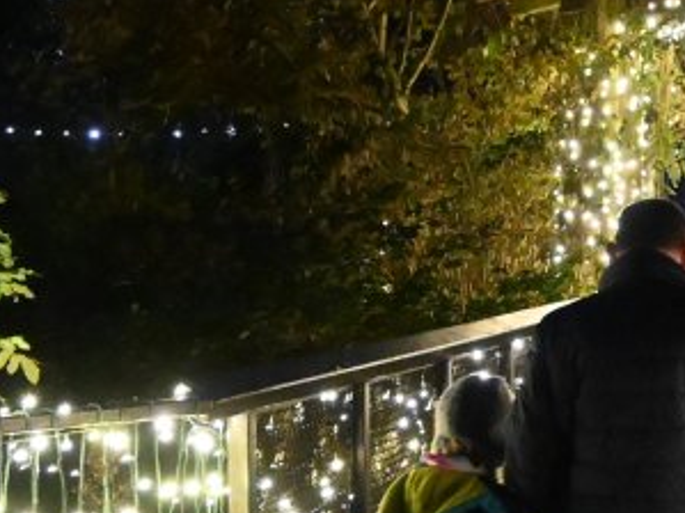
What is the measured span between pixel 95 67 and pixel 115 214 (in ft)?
3.94

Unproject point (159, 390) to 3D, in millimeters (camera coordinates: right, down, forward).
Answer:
(-1242, 921, 12829)

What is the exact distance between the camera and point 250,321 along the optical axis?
13689mm

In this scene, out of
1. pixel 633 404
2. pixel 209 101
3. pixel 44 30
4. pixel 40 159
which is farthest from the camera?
pixel 44 30

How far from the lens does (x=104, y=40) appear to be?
1358cm

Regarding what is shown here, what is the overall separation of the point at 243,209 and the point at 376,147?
1.17m

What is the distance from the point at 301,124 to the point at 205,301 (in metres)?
1.56

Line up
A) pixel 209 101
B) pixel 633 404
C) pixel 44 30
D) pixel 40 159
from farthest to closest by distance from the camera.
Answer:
pixel 44 30
pixel 40 159
pixel 209 101
pixel 633 404

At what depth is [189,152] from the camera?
1539cm

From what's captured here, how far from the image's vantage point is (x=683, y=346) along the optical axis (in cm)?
447

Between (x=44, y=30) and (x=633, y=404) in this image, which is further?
(x=44, y=30)

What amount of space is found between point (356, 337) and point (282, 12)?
2433 mm

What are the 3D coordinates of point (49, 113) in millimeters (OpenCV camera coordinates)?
(-3521, -1736, 22914)

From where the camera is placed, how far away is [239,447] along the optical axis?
6.34m

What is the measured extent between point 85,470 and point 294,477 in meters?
0.91

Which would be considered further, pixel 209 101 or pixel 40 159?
pixel 40 159

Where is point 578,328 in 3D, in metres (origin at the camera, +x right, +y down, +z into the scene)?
(0.59, 0.18, 4.57)

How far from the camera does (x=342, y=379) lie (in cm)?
718

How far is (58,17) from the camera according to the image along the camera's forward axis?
14.7 m

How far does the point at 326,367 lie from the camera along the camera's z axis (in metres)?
7.42

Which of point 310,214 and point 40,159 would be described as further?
point 40,159

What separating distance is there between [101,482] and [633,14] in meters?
8.76

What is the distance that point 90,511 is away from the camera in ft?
21.0
